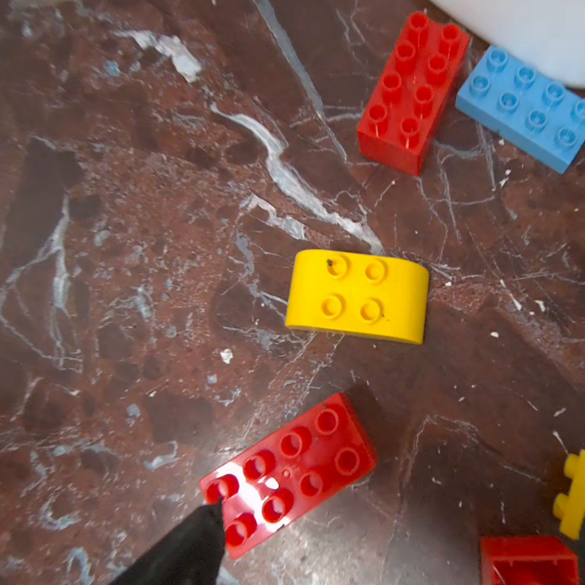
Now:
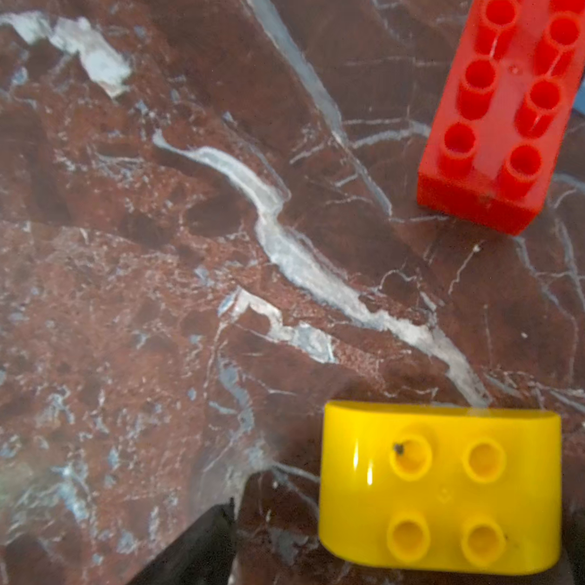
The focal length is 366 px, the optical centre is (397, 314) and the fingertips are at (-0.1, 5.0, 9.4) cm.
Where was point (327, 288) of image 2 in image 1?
[304, 198]
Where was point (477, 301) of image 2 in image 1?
[391, 212]
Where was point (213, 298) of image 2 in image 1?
[237, 199]
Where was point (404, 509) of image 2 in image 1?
[330, 292]
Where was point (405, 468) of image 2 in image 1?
[332, 272]
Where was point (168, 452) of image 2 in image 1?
[201, 282]
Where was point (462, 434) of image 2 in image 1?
[365, 259]
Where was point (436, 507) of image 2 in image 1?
[347, 293]
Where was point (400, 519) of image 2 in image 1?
[327, 297]
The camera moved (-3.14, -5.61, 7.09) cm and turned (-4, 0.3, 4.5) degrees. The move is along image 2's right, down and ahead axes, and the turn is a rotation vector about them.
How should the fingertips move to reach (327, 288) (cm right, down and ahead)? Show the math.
Match in image 1: (304, 198)
Lens distortion: small, but non-square pixels can throw off triangulation
Estimated depth: about 10.7 cm
Right of the camera = (x - centre x) * depth / focal length = (327 - 397) * 10.7 / 366 = -2.0 cm
Down from the camera = (y - centre y) * depth / focal length = (288 - 314) * 10.7 / 366 = -0.8 cm
Offset = (right, down, depth) - fingertips = (-2.0, -0.8, 10.7) - (-0.1, 5.0, 9.4) = (-1.9, -5.8, 1.3) cm
Would the fingertips close on that exact spot? no
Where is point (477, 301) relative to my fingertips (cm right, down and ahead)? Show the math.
Match in image 1: (391, 212)
Lens distortion: small, but non-square pixels can throw off triangulation
Estimated depth: about 10.6 cm
Right of the camera = (x - centre x) * depth / focal length = (477 - 397) * 10.6 / 366 = 2.3 cm
Down from the camera = (y - centre y) * depth / focal length = (301 - 314) * 10.6 / 366 = -0.4 cm
Offset = (right, down, depth) - fingertips = (2.3, -0.4, 10.6) - (-0.1, 5.0, 9.4) = (2.4, -5.4, 1.2) cm
Would the fingertips close on that exact spot? no
